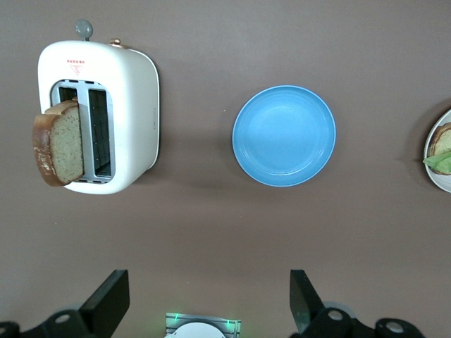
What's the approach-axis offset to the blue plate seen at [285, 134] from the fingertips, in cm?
Close to 39 cm.
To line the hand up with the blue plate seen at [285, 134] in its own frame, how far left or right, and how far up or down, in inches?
You'd move 5 in right and 4 in up.
